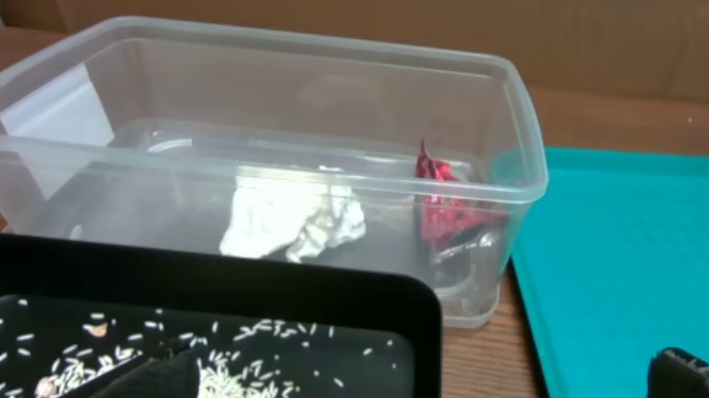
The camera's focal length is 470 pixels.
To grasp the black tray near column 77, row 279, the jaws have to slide left.
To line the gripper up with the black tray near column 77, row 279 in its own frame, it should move 199 millimeters to the left and 86 millimeters down.
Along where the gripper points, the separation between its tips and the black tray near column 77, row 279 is 148 millimeters.
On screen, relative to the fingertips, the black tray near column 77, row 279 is higher.
